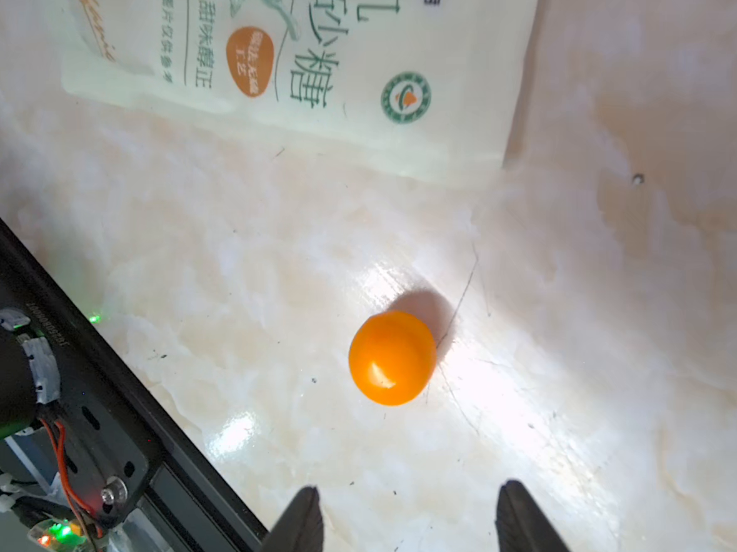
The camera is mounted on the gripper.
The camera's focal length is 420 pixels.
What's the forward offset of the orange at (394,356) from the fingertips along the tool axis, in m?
0.057
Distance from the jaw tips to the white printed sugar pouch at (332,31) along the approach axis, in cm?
11.6
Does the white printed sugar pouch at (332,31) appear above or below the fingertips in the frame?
Above.
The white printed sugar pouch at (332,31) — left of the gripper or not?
Yes.
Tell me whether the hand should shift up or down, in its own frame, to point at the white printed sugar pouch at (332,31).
up
